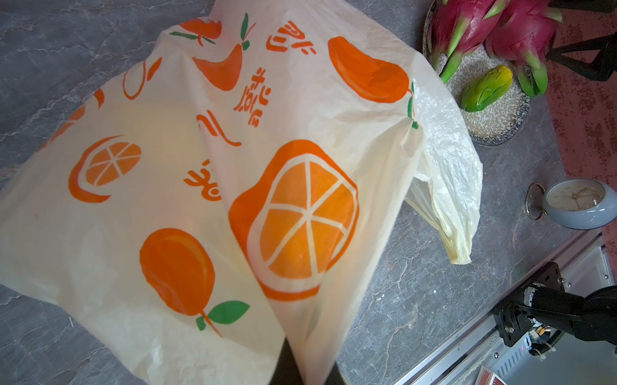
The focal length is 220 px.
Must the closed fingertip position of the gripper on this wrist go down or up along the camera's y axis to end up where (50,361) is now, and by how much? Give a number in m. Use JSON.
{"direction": "down", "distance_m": 0.098}

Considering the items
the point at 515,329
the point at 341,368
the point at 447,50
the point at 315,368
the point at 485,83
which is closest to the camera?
the point at 315,368

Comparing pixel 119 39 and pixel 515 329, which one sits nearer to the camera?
pixel 119 39

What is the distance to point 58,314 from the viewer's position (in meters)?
0.204

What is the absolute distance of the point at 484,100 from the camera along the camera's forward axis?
1.097 feet

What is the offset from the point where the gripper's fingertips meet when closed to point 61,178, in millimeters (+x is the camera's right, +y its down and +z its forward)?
(-159, -58, 45)

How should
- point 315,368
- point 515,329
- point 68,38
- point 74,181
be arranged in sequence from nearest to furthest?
point 315,368
point 74,181
point 68,38
point 515,329

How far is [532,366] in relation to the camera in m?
0.415

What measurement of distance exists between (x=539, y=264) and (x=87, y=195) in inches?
27.99

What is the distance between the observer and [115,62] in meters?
0.229

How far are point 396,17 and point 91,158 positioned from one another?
1.433 feet

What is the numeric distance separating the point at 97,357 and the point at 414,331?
1.301 ft

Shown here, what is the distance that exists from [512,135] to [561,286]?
30.9 centimetres

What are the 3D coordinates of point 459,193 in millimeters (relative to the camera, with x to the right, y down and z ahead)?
(130, 2, 183)

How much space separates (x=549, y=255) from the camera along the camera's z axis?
0.457 meters

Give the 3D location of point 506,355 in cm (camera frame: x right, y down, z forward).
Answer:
(36.6, 28.1, 39.3)

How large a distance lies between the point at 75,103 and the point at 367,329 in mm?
425

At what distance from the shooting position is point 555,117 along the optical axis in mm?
532

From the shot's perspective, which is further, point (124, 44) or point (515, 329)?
point (515, 329)

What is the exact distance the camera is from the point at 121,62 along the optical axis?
0.231 m

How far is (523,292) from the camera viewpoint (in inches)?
15.86

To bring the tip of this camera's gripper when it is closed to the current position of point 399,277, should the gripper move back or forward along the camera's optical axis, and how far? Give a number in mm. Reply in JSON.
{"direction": "forward", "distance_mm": 235}

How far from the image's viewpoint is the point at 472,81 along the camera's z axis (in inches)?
13.96

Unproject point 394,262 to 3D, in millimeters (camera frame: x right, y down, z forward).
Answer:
(135, 102, 329)

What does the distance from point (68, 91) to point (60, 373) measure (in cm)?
25.4

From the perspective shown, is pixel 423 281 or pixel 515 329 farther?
pixel 515 329

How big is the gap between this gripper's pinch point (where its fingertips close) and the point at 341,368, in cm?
26.8
